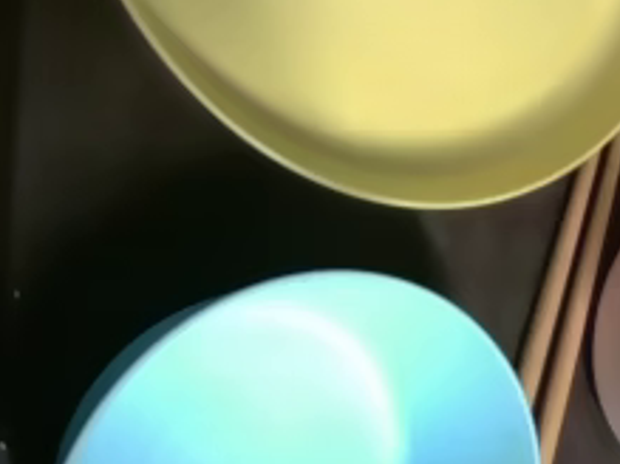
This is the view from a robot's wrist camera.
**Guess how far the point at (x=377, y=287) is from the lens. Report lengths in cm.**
The point at (x=377, y=287) sits about 20.4 cm away.

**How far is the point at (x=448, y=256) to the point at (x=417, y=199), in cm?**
Approximately 3.5 cm.

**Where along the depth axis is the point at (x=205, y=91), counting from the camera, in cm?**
It's roughly 20.7 cm from the lens.

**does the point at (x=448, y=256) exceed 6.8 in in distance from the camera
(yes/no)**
Yes.

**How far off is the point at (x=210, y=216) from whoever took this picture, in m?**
The depth is 0.227 m.

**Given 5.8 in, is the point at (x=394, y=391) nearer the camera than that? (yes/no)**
No.

